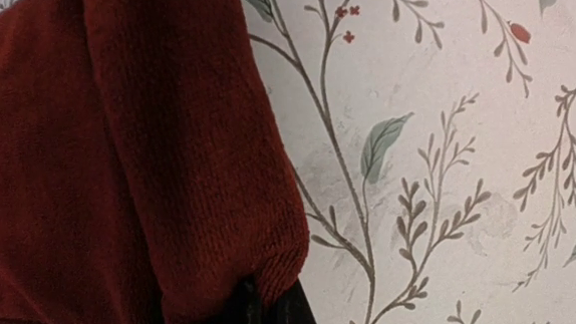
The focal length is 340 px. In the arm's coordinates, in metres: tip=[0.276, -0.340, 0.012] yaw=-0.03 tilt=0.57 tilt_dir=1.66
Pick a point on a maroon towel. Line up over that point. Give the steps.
Maroon towel: at (122, 187)
Spot straight below the gripper: (269, 289)
Error right in the picture: about -0.044 m
Error up in the picture: about 0.031 m
Picture right, in the arm's axes = (cos(yaw), sin(yaw)) = (cos(-0.03), sin(-0.03)) = (1.000, -0.030)
Picture up, in the arm's axes = (-sin(yaw), cos(yaw)) = (0.030, 1.000)
Move = error right * picture right + error up * picture up = -0.044 * (1.000, -0.030) + 0.031 * (0.030, 1.000) = (-0.043, 0.032) m
New position = tip + move = (0.276, -0.340) + (-0.043, 0.032) = (0.233, -0.308) m
Distance to move = sqrt((-0.043)^2 + 0.032^2) = 0.054 m
Lined up before the move (within 0.02 m)? 0.054 >= 0.02, so no
